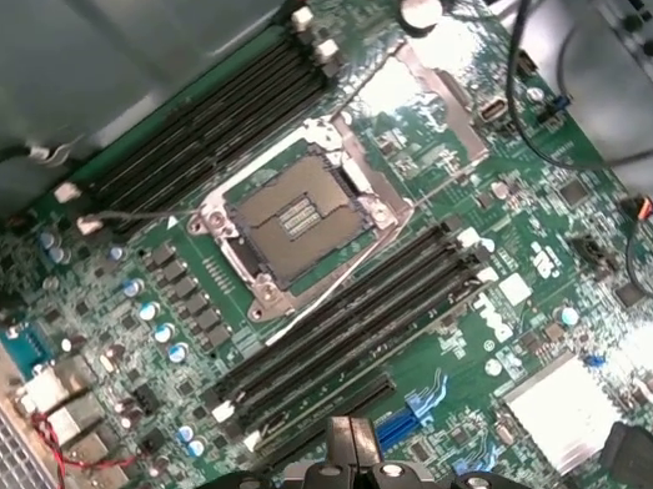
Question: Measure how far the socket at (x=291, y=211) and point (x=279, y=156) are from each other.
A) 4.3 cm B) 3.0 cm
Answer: B

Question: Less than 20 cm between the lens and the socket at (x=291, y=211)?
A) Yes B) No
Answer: B

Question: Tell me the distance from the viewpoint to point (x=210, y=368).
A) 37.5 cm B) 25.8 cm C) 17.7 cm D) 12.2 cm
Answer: B

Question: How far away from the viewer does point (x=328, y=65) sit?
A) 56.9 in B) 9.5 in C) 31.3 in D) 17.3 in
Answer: B

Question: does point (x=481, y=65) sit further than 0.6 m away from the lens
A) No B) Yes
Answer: A

